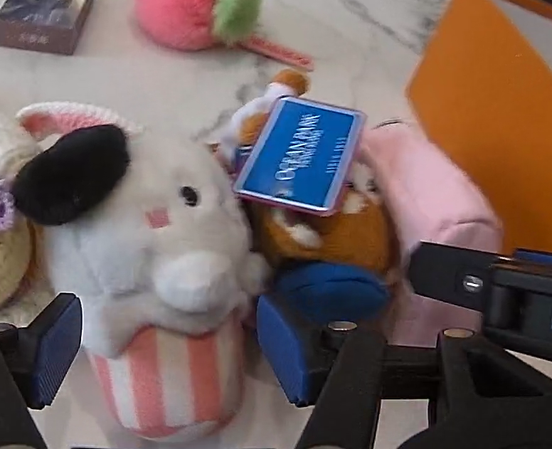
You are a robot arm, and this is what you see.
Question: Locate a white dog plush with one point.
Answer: <149, 223>

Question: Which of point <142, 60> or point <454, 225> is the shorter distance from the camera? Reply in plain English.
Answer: Point <454, 225> sits closer.

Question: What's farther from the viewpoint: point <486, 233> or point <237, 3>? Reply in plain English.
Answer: Farther: point <237, 3>

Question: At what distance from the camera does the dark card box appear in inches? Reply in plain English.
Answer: Approximately 12.3 inches.

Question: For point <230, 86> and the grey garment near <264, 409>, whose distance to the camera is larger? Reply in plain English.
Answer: I don't see the grey garment anywhere in the frame.

